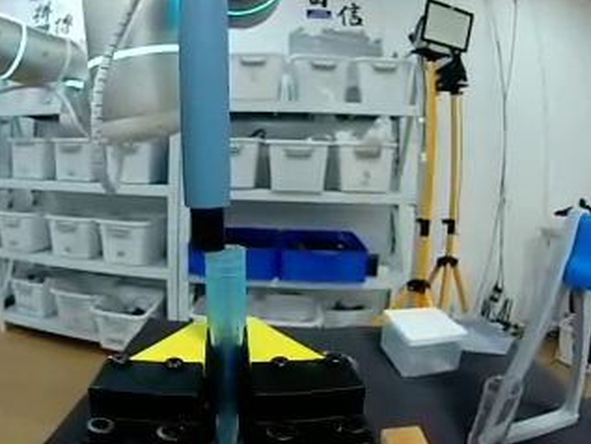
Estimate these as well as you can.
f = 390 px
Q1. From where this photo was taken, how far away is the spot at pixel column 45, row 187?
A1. Roughly 177.5 centimeters from the viewpoint.

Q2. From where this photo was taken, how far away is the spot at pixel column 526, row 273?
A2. Roughly 253.9 centimeters from the viewpoint.

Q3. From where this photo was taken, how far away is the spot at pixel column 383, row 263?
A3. Roughly 232.5 centimeters from the viewpoint.

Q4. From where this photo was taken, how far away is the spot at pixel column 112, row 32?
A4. Roughly 28.6 centimeters from the viewpoint.

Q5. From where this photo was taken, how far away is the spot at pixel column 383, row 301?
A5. Roughly 233.0 centimeters from the viewpoint.

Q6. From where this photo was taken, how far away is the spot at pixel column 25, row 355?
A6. Roughly 168.9 centimeters from the viewpoint.

